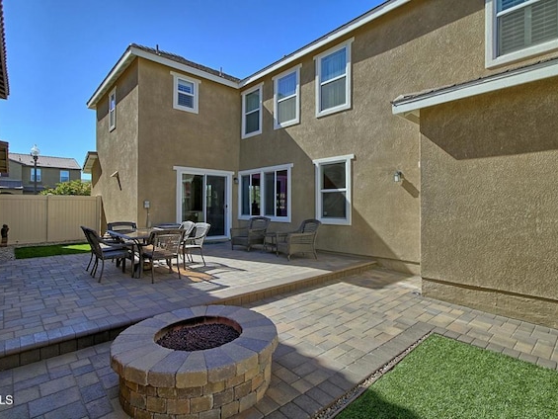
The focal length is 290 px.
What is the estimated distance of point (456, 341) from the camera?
381 centimetres

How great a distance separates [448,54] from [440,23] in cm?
83

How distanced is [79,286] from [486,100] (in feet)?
26.5

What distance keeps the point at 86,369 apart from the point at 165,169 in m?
8.37

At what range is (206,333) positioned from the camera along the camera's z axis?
122 inches

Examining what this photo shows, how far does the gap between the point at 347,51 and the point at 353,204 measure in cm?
457

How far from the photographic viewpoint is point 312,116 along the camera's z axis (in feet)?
31.9

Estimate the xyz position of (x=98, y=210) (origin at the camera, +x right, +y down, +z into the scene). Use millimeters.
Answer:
(-8508, 68, 14097)

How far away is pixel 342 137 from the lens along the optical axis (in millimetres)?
8837

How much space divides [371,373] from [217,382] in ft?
5.54

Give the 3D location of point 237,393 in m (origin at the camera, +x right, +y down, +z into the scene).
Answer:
(-0.34, 1.53, 2.45)

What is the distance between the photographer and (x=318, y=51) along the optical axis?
9481mm

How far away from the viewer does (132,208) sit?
34.7ft

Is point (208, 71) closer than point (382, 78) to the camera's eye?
No

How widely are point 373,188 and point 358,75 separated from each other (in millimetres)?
3356

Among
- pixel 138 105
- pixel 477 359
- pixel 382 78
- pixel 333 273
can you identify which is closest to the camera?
pixel 477 359

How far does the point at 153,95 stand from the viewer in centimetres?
1036

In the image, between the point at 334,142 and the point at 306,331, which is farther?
the point at 334,142

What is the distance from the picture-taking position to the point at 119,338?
9.31ft

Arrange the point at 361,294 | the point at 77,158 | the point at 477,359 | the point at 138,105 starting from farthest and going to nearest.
the point at 77,158
the point at 138,105
the point at 361,294
the point at 477,359

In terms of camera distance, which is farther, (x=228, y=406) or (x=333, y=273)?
(x=333, y=273)

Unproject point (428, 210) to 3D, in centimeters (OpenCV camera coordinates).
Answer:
(284, 3, 549)

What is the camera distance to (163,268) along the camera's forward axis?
287 inches
